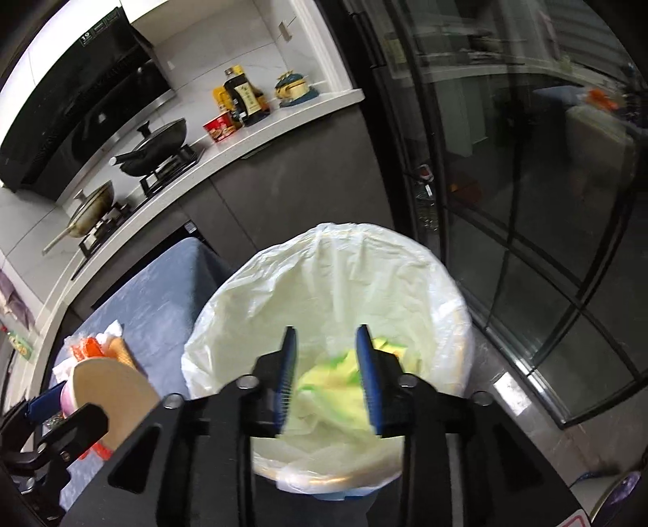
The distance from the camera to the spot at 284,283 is 12 inches.
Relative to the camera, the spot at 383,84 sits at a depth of 25 inches.
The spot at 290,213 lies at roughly 32 inches from the camera.
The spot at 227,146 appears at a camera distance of 25 inches.
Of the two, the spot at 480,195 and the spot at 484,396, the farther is the spot at 480,195.
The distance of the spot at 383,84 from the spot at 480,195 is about 19 inches.
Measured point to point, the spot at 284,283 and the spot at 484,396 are 10 inches apart.
